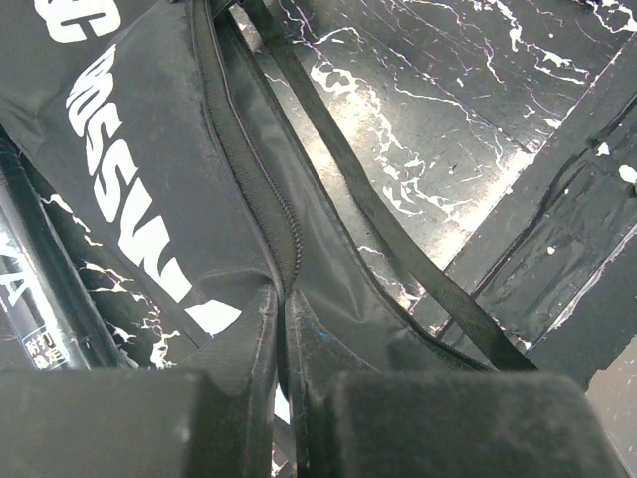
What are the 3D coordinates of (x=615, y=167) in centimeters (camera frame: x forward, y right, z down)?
(38.6, 25.4, -6.1)

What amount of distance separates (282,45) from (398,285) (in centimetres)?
24.1

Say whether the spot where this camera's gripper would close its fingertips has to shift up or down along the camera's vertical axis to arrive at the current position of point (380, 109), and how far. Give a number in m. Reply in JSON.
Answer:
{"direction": "up", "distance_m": 0.135}

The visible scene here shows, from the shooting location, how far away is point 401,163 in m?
0.388

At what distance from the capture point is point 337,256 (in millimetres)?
315

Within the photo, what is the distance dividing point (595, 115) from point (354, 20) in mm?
225

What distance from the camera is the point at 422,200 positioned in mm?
386

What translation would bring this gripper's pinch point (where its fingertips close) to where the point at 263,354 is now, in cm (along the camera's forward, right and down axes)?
(-5.9, 0.2, 0.5)

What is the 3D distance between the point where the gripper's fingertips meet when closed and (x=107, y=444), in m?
0.120

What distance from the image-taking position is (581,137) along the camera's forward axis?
387mm

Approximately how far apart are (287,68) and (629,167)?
0.309 metres

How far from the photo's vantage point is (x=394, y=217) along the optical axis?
15.18 inches

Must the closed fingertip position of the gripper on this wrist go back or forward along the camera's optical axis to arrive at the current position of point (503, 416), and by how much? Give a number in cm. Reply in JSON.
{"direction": "back", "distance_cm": 11.7}

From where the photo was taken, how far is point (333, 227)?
12.61 inches

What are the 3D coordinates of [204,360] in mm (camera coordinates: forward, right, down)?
(82, -22, 24)

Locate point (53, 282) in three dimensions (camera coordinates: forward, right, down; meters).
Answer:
(0.335, -0.217, 0.035)

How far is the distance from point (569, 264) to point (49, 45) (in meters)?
0.501

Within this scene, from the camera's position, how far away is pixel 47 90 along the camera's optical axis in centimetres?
37.1

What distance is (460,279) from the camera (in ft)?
1.272

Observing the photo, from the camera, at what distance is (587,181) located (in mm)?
386

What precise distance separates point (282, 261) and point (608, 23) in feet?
1.336

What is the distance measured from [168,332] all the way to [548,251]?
34.3cm
